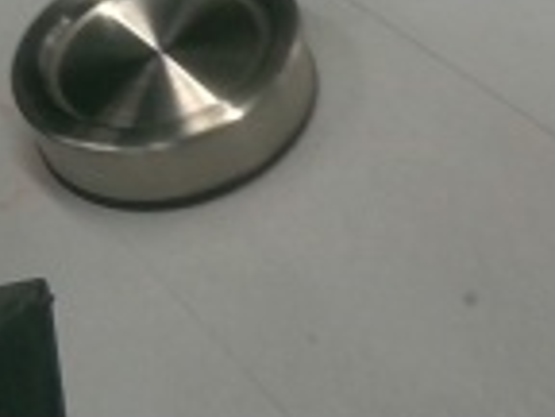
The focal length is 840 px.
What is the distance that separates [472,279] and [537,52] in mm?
73

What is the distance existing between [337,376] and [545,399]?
0.042 metres

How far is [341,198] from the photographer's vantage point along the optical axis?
0.646 feet

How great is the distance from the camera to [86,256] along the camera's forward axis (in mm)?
200

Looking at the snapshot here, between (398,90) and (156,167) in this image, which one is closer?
(156,167)

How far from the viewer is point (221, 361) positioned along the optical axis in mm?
176

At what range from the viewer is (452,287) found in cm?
17.7

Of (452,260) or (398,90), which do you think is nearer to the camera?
(452,260)

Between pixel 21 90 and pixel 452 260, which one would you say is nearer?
pixel 452 260

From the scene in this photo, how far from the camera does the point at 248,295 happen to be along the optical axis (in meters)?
0.185

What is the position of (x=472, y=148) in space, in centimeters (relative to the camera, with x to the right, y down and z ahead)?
(4.7, -1.4, 20.0)

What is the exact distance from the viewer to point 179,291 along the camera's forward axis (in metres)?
0.189

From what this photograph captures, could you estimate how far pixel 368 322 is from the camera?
176mm

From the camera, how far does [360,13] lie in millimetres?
237

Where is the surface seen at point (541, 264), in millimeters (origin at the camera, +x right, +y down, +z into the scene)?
(57, 12, 176)

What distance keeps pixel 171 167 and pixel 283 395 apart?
0.059 meters

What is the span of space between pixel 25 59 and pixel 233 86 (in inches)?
2.13

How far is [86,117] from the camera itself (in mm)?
203

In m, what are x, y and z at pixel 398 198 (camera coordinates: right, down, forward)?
(0.029, -0.002, 0.194)

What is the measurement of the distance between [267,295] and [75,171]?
5.5cm

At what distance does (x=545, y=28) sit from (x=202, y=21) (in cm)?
9.0
